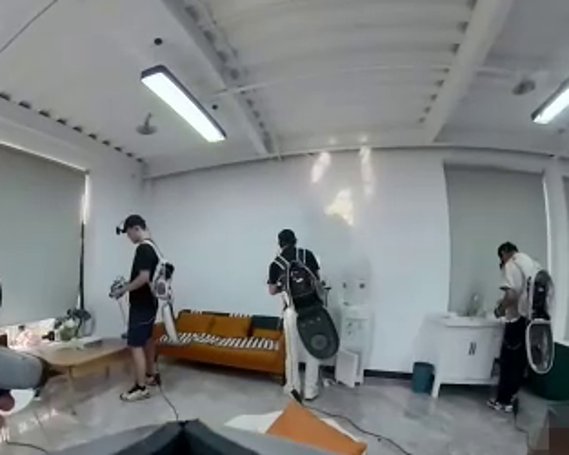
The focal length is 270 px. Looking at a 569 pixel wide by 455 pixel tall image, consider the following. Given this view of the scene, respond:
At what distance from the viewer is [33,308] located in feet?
6.93

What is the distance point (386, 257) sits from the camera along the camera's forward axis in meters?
3.41

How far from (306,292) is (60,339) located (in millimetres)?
2709

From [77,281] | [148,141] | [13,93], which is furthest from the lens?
[148,141]

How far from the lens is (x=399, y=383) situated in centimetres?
300.2

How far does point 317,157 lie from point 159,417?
11.400 feet

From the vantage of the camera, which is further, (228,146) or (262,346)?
(228,146)

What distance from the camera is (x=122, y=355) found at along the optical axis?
2.12 metres

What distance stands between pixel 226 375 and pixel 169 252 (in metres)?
2.05

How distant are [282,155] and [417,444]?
3440mm

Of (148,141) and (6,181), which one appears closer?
(6,181)

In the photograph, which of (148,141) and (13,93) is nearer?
(13,93)

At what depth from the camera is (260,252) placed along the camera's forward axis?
12.066 feet

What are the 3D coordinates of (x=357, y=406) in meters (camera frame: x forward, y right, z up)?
(2.355, 0.796, -1.613)

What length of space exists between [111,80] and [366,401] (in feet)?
12.89

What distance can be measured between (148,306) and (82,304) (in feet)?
5.33

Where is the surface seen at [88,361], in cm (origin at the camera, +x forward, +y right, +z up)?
(171.2, -161.3, -111.1)

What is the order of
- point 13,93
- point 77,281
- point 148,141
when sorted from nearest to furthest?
1. point 13,93
2. point 77,281
3. point 148,141

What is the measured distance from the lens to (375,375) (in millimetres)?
3174

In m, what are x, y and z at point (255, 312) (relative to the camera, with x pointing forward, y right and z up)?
(3.566, -0.349, -1.112)

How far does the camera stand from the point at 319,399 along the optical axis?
248.0 cm

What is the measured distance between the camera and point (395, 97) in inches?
113.86

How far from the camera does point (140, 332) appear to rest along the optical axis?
2082 millimetres
